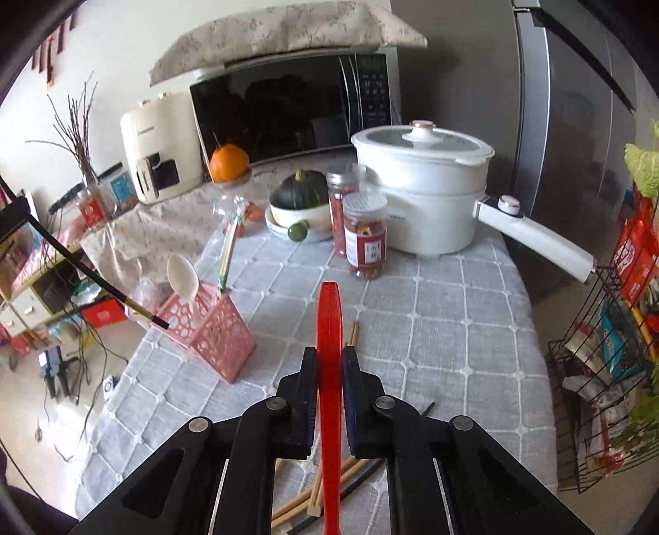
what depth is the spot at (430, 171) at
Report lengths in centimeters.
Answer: 28.1 cm
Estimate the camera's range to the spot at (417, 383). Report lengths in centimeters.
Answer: 25.1 cm
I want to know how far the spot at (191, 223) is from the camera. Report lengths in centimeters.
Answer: 60.3 cm
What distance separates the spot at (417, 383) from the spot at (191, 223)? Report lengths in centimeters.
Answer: 65.6 cm
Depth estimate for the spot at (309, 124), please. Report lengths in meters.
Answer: 0.486 m
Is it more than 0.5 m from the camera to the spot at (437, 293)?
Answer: No
